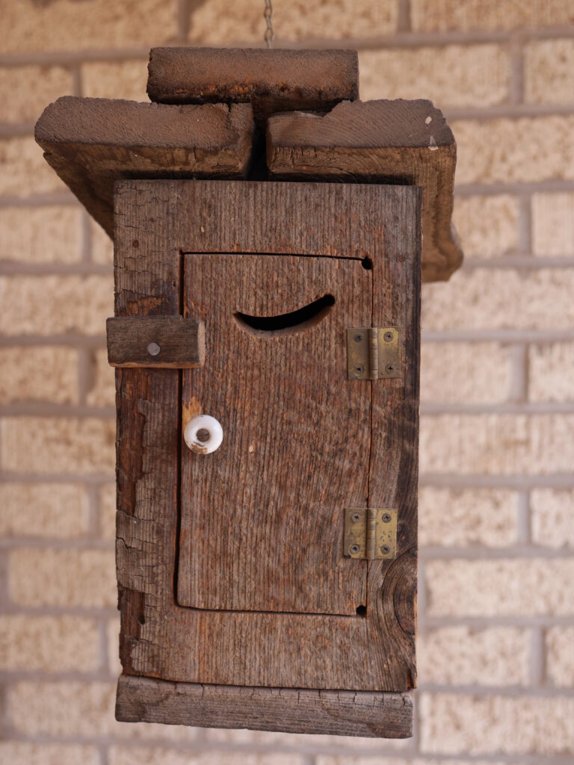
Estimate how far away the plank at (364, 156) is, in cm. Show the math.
Opposite edges: (267, 168), (456, 168)
True span ≈ 10.5 cm
Span in pixels = 456 - 267 = 189 px
Focal length ≈ 1100 px
Depth = focal length × true span / span in pixels = 1100 × 10.5 / 189 = 61.1 cm
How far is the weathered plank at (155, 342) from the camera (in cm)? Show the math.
Opposite edges: (106, 341), (205, 341)
True span ≈ 4.9 cm
Span in pixels = 205 - 106 = 99 px
Depth = focal length × true span / span in pixels = 1100 × 4.9 / 99 = 54.4 cm
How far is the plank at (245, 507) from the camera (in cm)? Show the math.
Opposite edges: (268, 182), (268, 687)
True span ≈ 26.1 cm
Span in pixels = 687 - 182 = 505 px
Depth = focal length × true span / span in pixels = 1100 × 26.1 / 505 = 56.9 cm
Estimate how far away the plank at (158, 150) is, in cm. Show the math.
Opposite edges: (34, 138), (252, 148)
True span ≈ 12.3 cm
Span in pixels = √((252 - 34)² + (148 - 138)²) = 218 px
Depth = focal length × true span / span in pixels = 1100 × 12.3 / 218 = 62.1 cm
